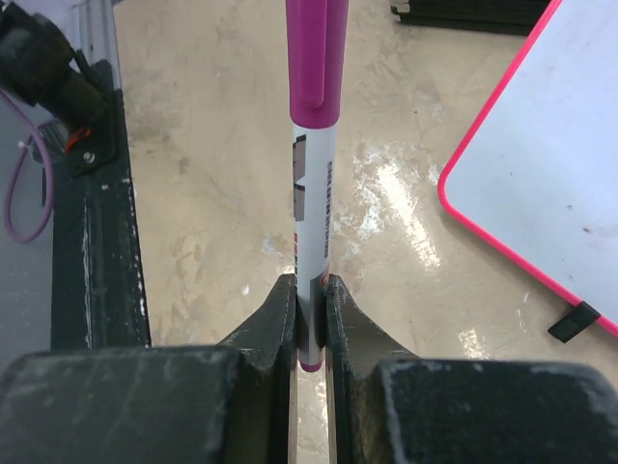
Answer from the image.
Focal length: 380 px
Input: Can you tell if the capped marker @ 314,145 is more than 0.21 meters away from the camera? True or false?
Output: false
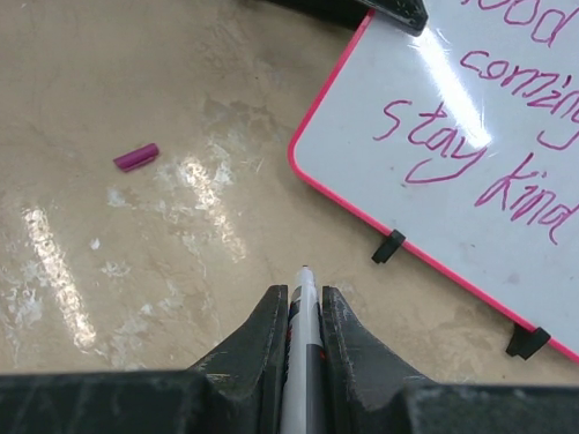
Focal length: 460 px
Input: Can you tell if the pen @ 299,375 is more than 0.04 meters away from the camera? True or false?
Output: true
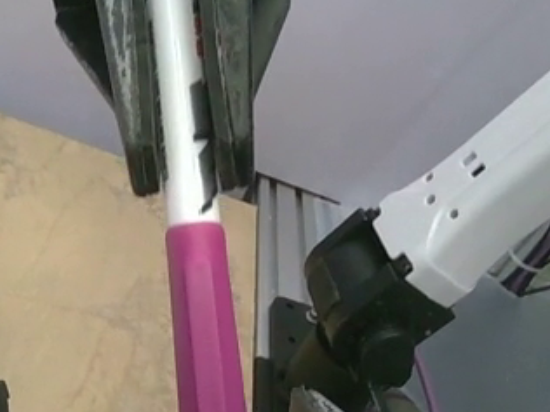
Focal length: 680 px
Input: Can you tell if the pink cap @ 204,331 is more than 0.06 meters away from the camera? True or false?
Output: true
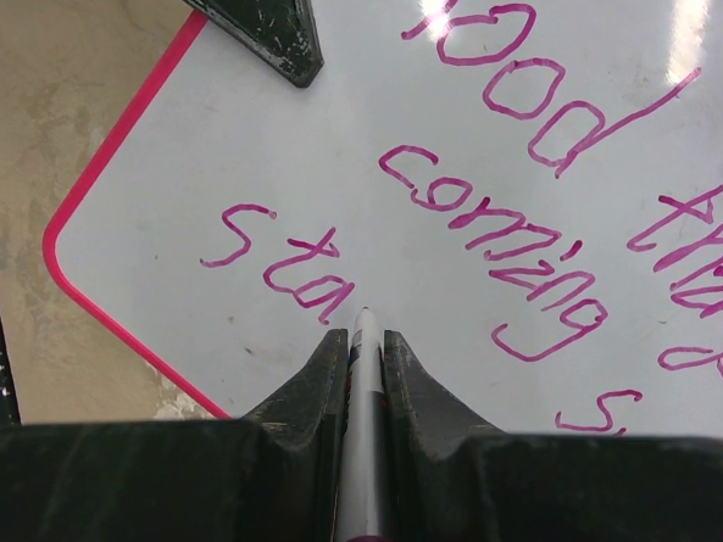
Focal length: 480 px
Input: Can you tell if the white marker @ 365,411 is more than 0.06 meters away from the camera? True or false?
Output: true
